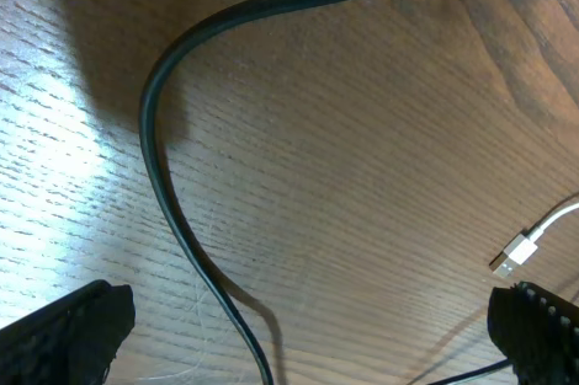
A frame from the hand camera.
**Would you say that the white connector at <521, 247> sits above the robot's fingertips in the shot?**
yes

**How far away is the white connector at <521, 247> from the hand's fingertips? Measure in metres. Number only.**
0.170

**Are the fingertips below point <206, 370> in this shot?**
no

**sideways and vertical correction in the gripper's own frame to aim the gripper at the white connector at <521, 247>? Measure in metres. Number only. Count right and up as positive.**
0.115, -0.066

